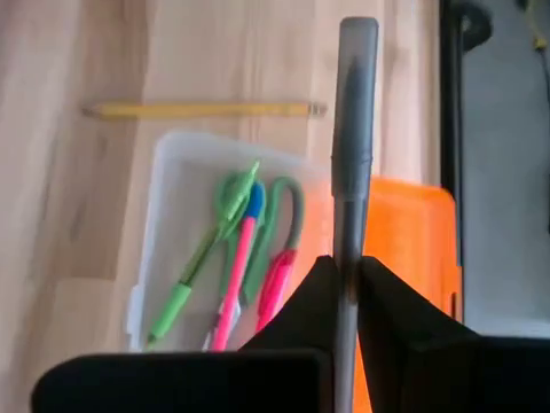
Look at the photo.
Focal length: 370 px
[request] What distance separates the box seen at <182, 230> from the camera in millimeters? Number only.
[reply] 255
[request] If I'm looking through this camera, how far away is the spot at pixel <175, 287> in millimeters? Number only.
[reply] 237
[request] Determine whether the dark grey pen seen at <352, 126> is positioned at a distance of less than 43 millimeters from the camera. Return a boolean.
[reply] false
[request] Can you tell if the spot at pixel <497, 100> is closer to the camera than the spot at pixel <152, 95>? Return a boolean.
[reply] false
